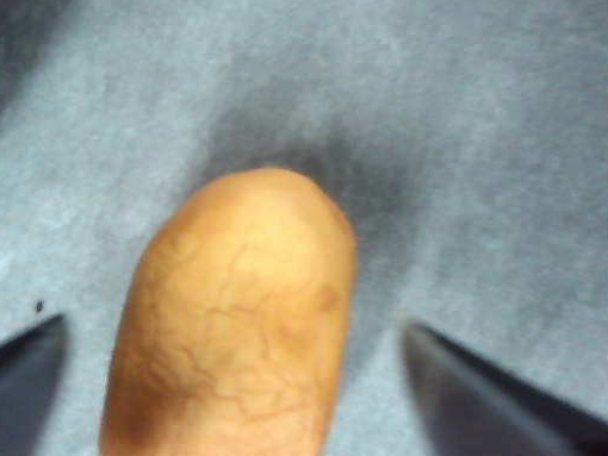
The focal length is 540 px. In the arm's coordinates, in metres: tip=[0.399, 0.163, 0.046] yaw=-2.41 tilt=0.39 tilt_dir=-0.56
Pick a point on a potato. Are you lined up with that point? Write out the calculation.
Potato: at (229, 344)
Spot straight below the gripper: (243, 326)
Offset right in the image: about -0.001 m
Offset up in the image: about 0.001 m
Image right, in the arm's axes = (cos(yaw), sin(yaw)) = (cos(-2.41), sin(-2.41)) = (-0.744, -0.668)
Image up, in the arm's axes = (-sin(yaw), cos(yaw)) = (0.668, -0.744)
Move = offset right * image right + offset up * image up = -0.001 * (-0.744, -0.668) + 0.001 * (0.668, -0.744) = (0.001, 0.000) m
Target = tip + move = (0.399, 0.163) + (0.001, 0.000) = (0.400, 0.163) m
Distance to move = sqrt(0.001^2 + 0.000^2) = 0.001 m
Lined up (within 0.02 m)? 0.001 < 0.02, so yes
